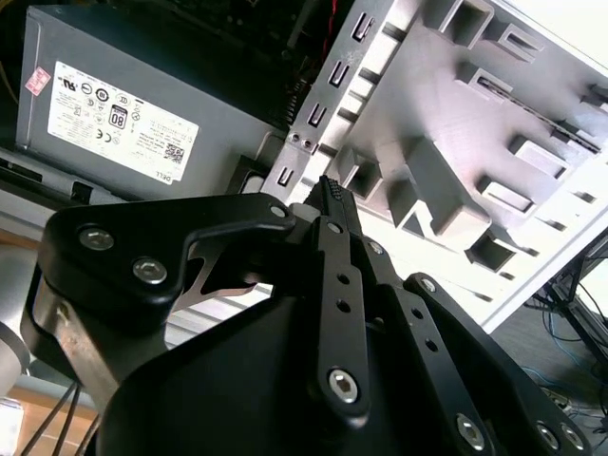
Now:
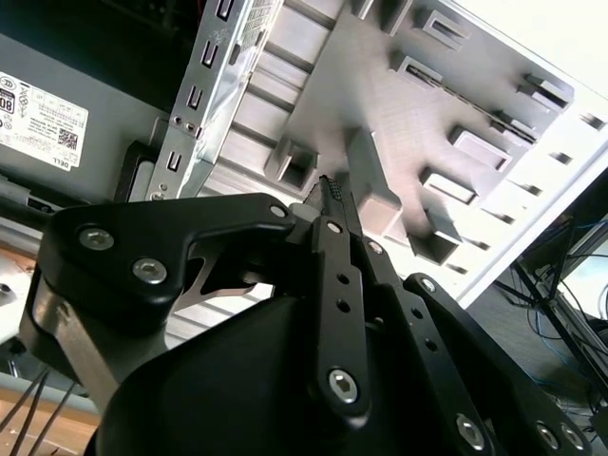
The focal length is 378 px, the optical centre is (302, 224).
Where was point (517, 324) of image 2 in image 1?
[530, 326]
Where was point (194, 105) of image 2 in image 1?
[314, 123]
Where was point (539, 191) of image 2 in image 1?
[592, 199]
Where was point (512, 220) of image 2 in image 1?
[563, 228]
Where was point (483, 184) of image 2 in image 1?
[540, 193]
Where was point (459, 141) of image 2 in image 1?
[521, 150]
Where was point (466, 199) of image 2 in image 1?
[523, 207]
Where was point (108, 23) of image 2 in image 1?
[188, 35]
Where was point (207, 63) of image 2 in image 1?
[335, 82]
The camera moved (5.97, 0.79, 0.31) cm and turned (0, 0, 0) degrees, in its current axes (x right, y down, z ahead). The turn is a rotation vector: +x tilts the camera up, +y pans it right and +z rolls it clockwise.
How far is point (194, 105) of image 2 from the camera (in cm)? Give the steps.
In image 1: (314, 123)
Lens distortion: small
Without the rotation = (314, 123) rotated by (0, 0, 0) degrees = (314, 123)
Shift in x = 314 − 194 = 120 px
Pixels from centre = 314 − 302 = 12 px
Depth = (focal length × move right − pixels from centre × move ahead) / shift = (378 × 5.97 − 12 × 0.31) / 120 = (2256.66 − 3.72) / 120 = 2252.94 / 120 = 18.8 cm
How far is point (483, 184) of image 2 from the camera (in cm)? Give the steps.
In image 1: (540, 193)
Lens distortion: small
Without the rotation = (540, 193) rotated by (0, 0, 0) degrees = (540, 193)
Shift in x = 540 − 483 = 57 px
Pixels from centre = 540 − 302 = 238 px
Depth = (focal length × move right − pixels from centre × move ahead) / shift = (378 × 5.97 − 238 × 0.31) / 57 = (2256.66 − 73.78) / 57 = 2182.88 / 57 = 38.3 cm
